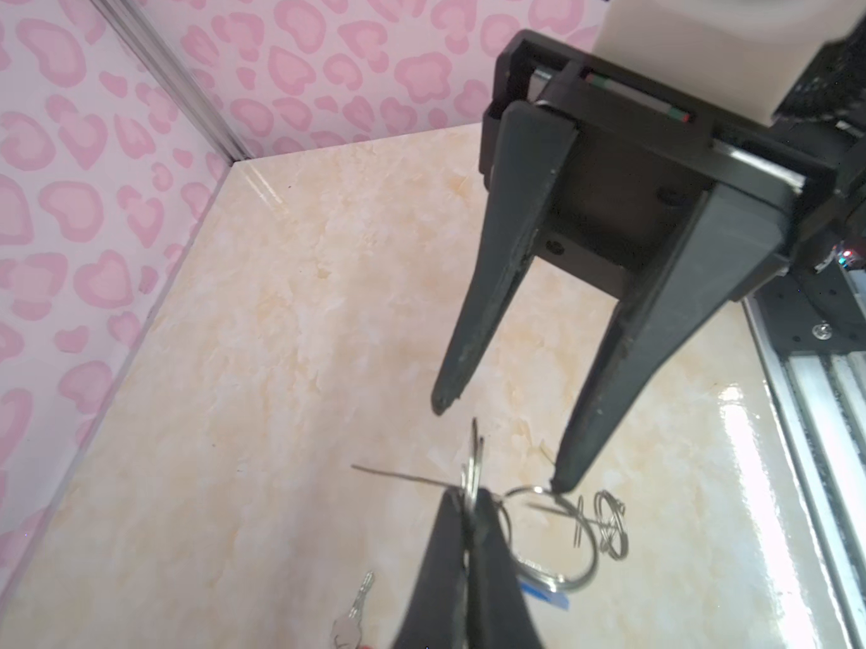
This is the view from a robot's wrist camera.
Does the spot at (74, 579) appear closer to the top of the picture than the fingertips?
no
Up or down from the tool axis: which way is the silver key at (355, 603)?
down
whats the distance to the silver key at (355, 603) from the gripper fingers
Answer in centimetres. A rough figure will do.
33 centimeters
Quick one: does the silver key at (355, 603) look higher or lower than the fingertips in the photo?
lower
